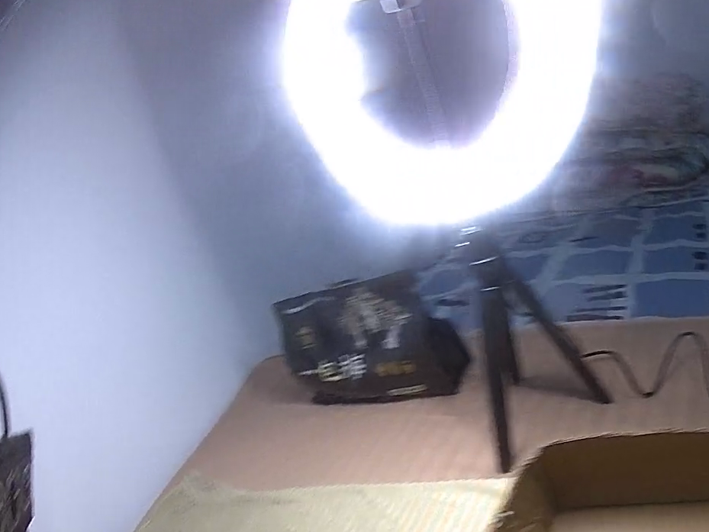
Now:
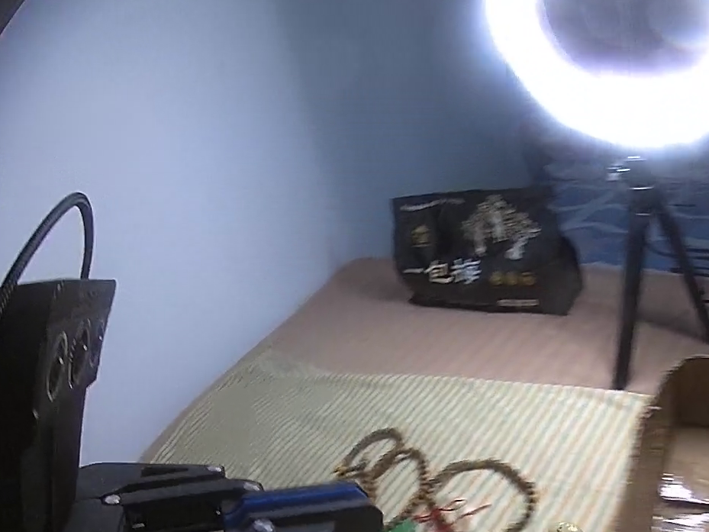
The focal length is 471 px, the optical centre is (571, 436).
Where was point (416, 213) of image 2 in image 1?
[296, 315]
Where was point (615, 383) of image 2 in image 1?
[500, 466]
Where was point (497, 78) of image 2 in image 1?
hidden
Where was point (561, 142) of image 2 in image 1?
hidden
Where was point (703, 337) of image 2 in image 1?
[590, 396]
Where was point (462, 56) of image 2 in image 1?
hidden
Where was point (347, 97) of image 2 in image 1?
[229, 196]
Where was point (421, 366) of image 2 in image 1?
[321, 475]
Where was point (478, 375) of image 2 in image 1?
[371, 479]
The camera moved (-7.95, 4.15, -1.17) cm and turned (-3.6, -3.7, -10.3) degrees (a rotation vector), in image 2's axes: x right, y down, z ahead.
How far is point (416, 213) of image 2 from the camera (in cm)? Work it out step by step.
Match in image 1: (296, 315)
Lens distortion: too large to triangulate
Estimated depth ≈ 51.5 cm
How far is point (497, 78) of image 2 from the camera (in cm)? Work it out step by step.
Match in image 1: hidden, so can't triangulate
Estimated depth ≈ 91.2 cm
